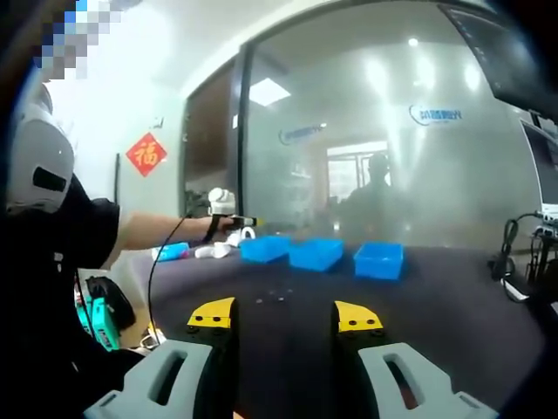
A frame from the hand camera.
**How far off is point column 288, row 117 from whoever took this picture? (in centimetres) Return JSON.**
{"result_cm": 86.2}

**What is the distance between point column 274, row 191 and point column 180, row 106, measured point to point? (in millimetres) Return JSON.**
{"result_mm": 1627}

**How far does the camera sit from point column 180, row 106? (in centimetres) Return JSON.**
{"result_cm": 150.3}

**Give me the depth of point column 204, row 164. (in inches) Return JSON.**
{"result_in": 56.9}

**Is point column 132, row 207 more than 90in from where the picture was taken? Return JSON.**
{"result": false}

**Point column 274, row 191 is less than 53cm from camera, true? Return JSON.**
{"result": false}

